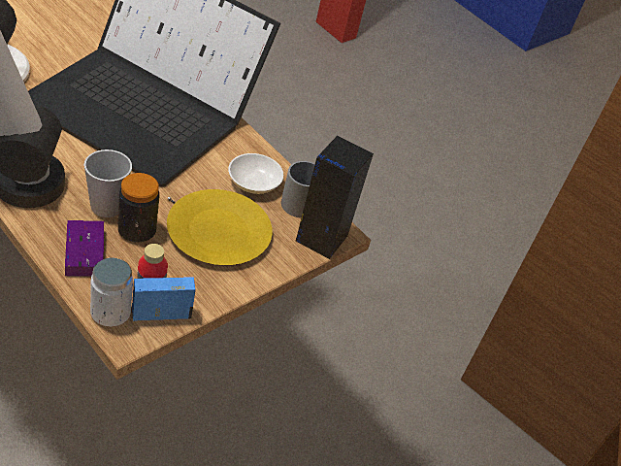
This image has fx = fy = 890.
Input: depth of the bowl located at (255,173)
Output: 1.68 metres
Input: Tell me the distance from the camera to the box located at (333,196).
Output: 1.47 metres
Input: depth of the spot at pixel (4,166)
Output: 1.46 metres
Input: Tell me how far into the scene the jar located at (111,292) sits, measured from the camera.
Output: 1.31 metres
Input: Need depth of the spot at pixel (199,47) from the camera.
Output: 1.76 metres
